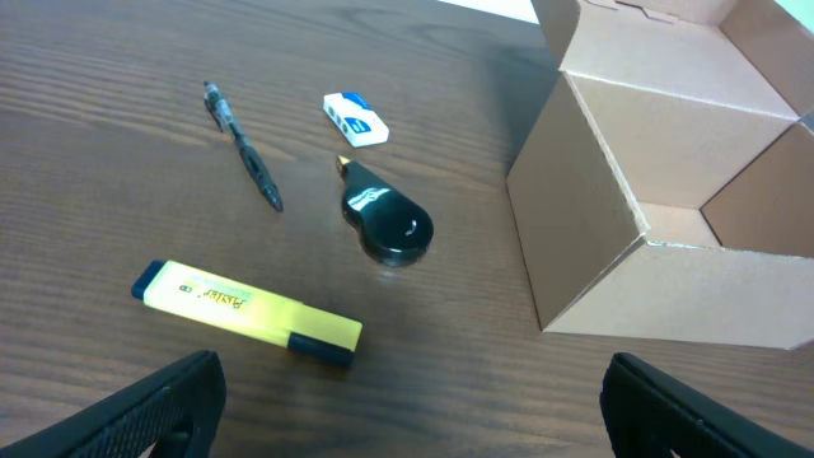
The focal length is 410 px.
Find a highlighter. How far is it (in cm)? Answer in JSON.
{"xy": [191, 293], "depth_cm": 20.7}
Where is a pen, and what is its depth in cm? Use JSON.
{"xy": [216, 103], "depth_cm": 30.7}
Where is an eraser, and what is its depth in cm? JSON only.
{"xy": [360, 125], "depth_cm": 31.5}
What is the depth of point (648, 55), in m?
0.307
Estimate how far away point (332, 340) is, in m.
0.206
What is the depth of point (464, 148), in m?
0.353
